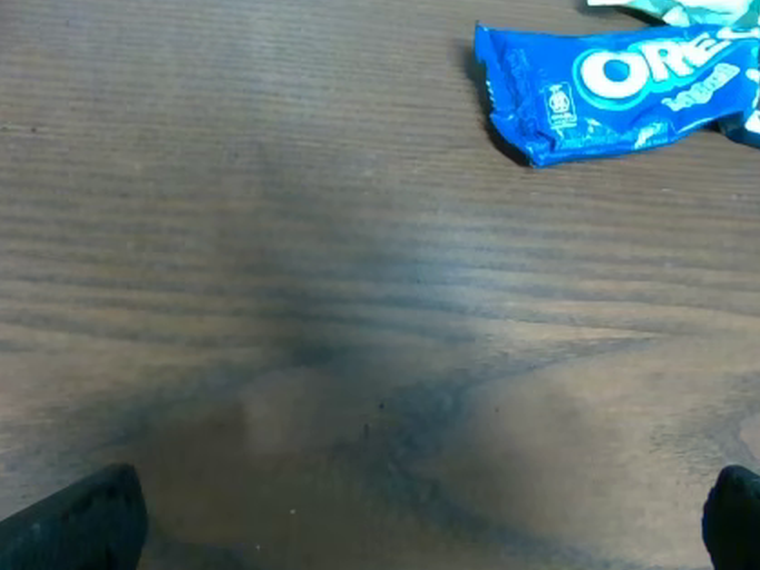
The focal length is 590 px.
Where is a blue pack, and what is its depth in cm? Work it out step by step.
Position in the image: (601, 95)
Edge pixels: (490, 95), (754, 97)
Apparent size = sqrt((754 - 490)^2 + (97 - 95)^2) = 264 px
Real size ≈ 10.5 cm
Depth = focal length * real size / apparent size = 590 * 10.5 / 264 = 23.5 cm
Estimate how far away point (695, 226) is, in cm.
22.9
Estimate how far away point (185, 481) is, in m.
0.161
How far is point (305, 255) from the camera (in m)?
0.195
